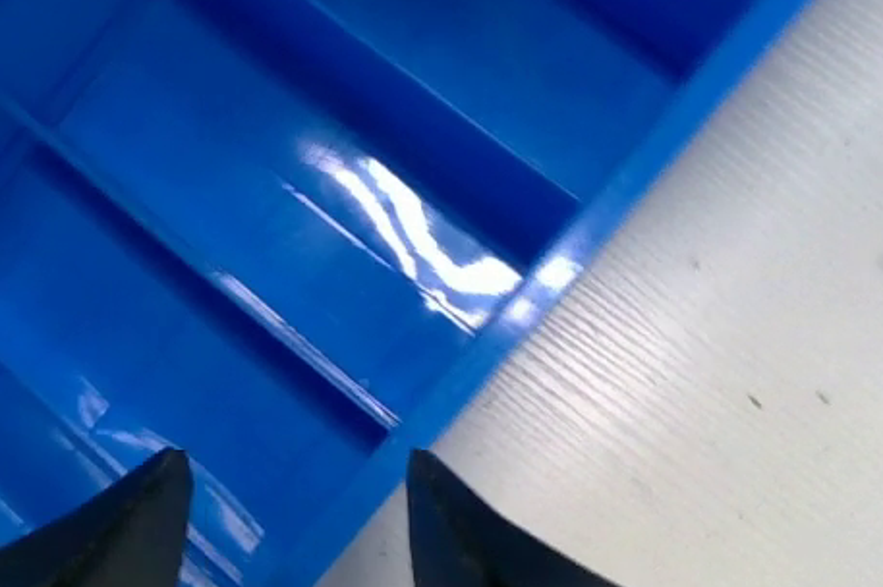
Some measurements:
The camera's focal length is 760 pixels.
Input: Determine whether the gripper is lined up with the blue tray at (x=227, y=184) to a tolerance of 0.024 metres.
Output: Nope
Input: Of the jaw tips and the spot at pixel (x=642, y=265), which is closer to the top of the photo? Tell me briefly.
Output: The spot at pixel (x=642, y=265) is closer to the top edge than the jaw tips.
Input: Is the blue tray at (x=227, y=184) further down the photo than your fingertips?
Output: Nope.
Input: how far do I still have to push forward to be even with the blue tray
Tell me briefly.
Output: 0.153 metres ahead.
